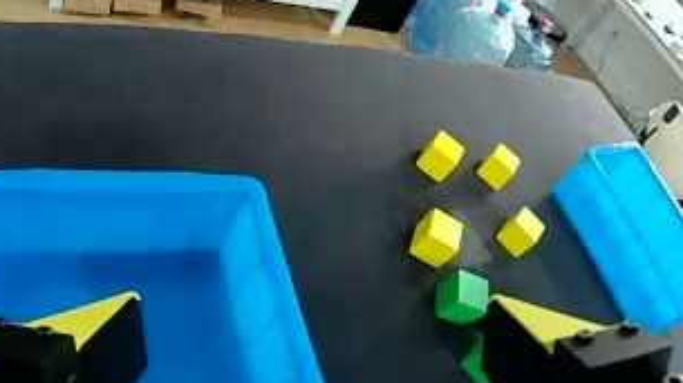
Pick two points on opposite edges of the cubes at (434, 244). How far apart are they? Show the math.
True size ≈ 4.3 cm
Edge pixels: (425, 263), (449, 215)
Apparent size = √((449 − 425)² + (263 − 215)²) = 54 px
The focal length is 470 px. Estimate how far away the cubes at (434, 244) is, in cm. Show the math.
Depth = focal length × true size / apparent size = 470 × 4.3 / 54 = 37.4 cm
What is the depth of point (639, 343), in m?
0.062
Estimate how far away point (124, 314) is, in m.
0.095
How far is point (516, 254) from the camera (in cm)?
40.4
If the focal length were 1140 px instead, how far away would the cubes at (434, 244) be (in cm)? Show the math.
Depth = focal length × true size / apparent size = 1140 × 4.3 / 54 = 90.8 cm
